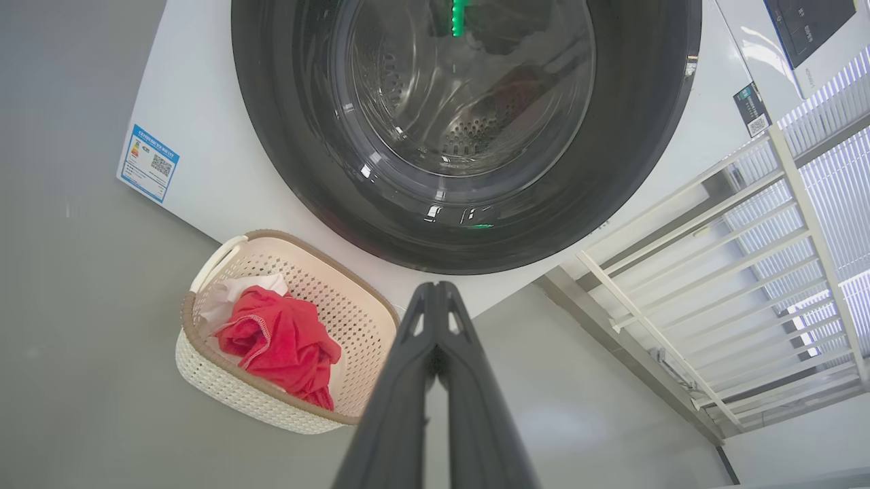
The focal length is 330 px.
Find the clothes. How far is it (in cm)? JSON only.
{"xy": [281, 343], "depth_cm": 38.0}
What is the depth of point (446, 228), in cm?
44.8
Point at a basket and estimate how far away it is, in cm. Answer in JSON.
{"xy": [225, 397], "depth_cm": 40.5}
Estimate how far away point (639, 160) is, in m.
0.364
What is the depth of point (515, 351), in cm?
103.2
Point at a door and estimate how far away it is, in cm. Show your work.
Location: (285, 170)
Opposite edges: (258, 137), (671, 137)
Span in the image = 671 − 258 = 413 px
True span ≈ 47.6 cm
Distance = focal length × true span / span in the image = 330 × 47.6 / 413 = 38.0 cm
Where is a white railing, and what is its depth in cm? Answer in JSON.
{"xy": [769, 251], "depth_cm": 142.2}
